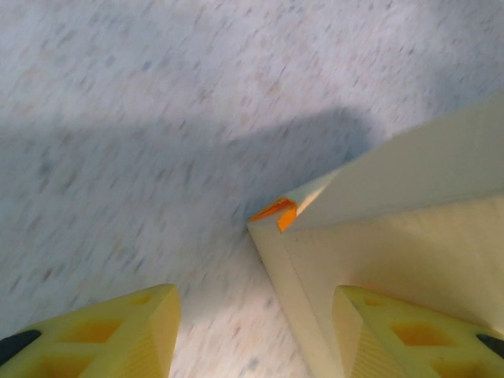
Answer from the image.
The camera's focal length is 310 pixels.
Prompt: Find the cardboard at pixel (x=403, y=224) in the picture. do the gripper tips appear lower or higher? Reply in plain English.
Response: The gripper tips are lower in the picture.

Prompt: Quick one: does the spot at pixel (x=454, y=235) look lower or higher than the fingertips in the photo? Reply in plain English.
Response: In the photo, the spot at pixel (x=454, y=235) appears higher than the fingertips.

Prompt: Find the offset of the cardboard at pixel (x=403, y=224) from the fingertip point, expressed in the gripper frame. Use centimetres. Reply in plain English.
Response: You'd move 3.4 centimeters to the right, 3.3 centimeters up and 0.7 centimeters back.

